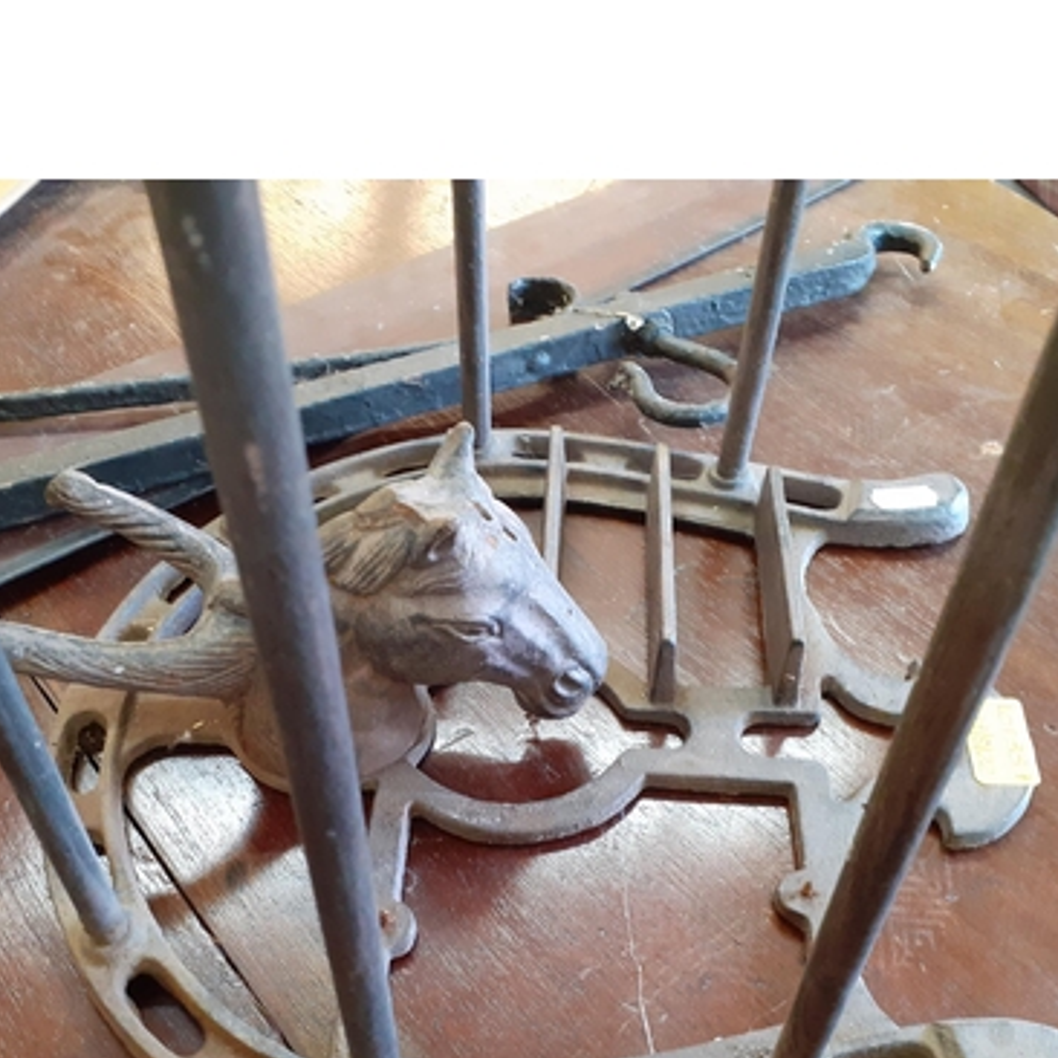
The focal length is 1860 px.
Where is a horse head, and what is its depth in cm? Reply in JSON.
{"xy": [458, 591], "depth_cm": 51.8}
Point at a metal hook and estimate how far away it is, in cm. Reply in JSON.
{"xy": [683, 354], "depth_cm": 68.3}
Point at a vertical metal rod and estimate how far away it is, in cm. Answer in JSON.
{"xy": [287, 591], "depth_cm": 35.5}
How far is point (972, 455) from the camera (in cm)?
68.2
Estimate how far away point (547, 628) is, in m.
0.537
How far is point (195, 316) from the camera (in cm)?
32.7
